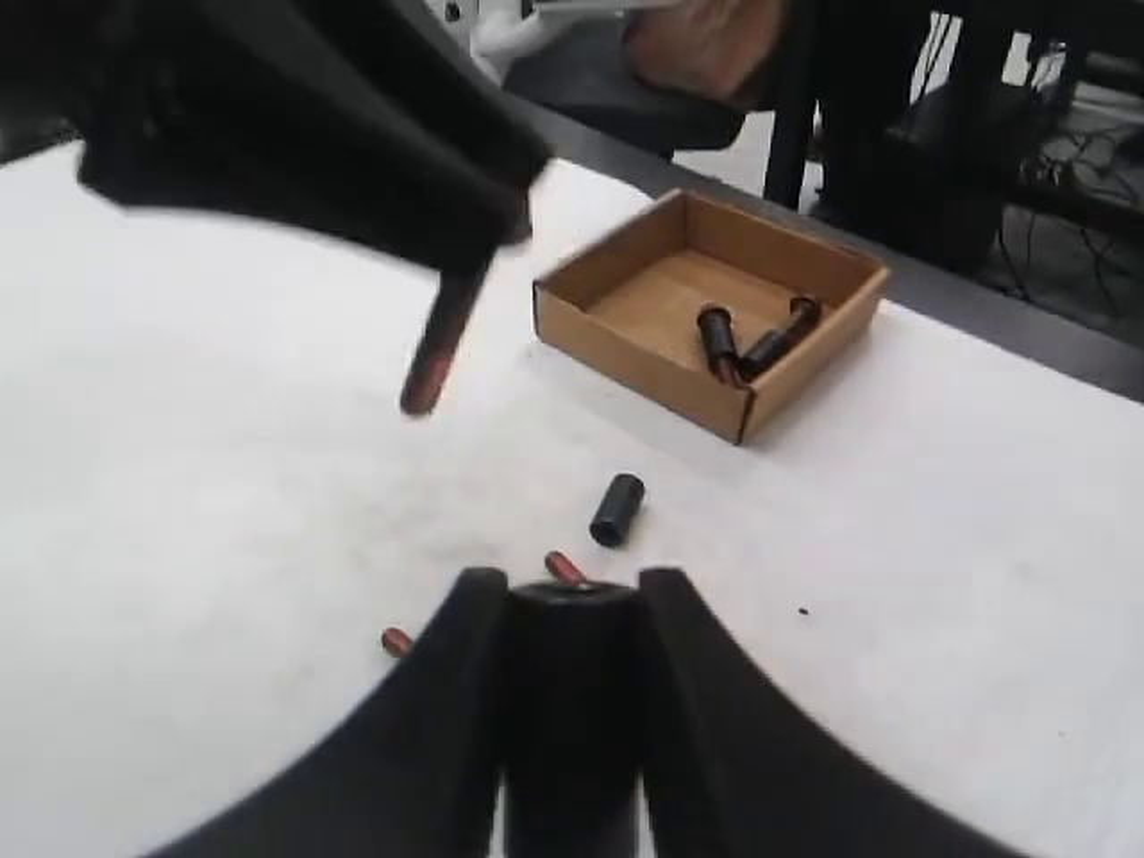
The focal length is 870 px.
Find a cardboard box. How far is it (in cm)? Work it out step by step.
Position in the image: (617, 308)
Edge pixels: (599, 241), (826, 363)
Apparent size = √((826 − 599)² + (363 − 241)²) = 258 px
Physical size ≈ 16.0 cm
Depth = focal length × physical size ÷ apparent size = 870 × 16.0 ÷ 258 = 54.0 cm
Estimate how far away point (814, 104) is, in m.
1.52
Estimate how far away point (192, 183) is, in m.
0.16
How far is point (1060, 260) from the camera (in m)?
2.01
